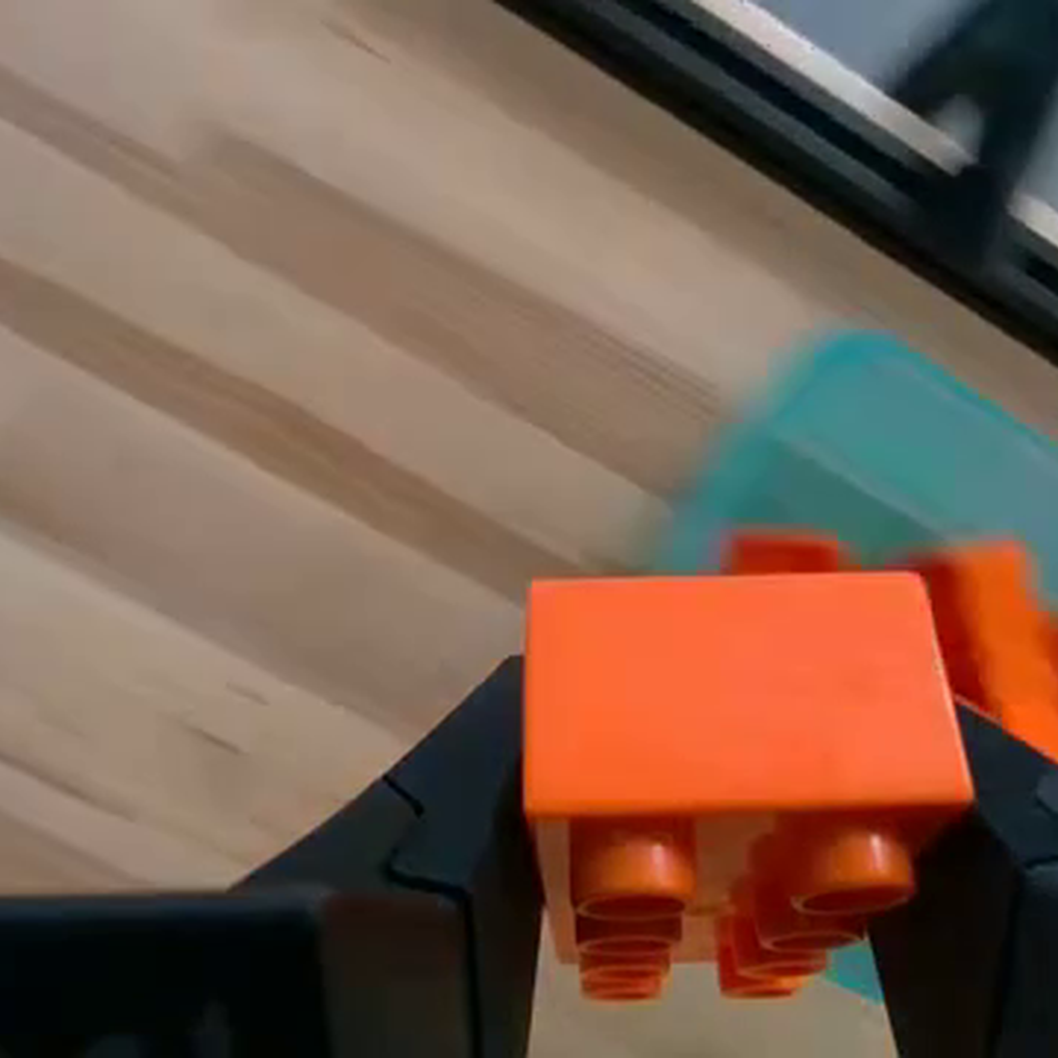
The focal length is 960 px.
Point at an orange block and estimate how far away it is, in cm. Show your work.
Position in the image: (745, 780)
Edges: (524, 791), (967, 781)
Apparent size = √((967 - 524)² + (791 - 781)²) = 443 px
Actual size ≈ 3.2 cm
Distance from the camera = focal length · actual size / apparent size = 960 · 3.2 / 443 = 6.9 cm
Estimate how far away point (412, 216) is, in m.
0.257
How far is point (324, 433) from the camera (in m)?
0.248
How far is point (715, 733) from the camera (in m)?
0.071
